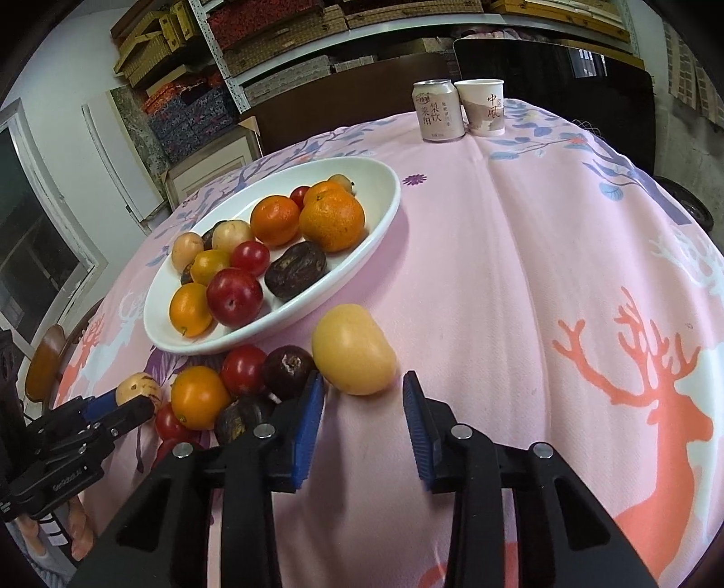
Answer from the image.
Which object lies further away from the lens, the pale yellow fruit or the white oval plate? Of the pale yellow fruit and the white oval plate, the more remote from the camera is the white oval plate.
Which of these two is further from the camera: the orange kumquat, the drink can? Measured from the camera, the farther of the orange kumquat and the drink can is the drink can.
How far away does the paper cup sit from the point where this was shot? Round it. Seen from the camera, the paper cup lies at a depth of 28 cm.
What gripper opening do I need for the pale yellow fruit? Round it. Measured across, the pale yellow fruit comes to 3 cm.
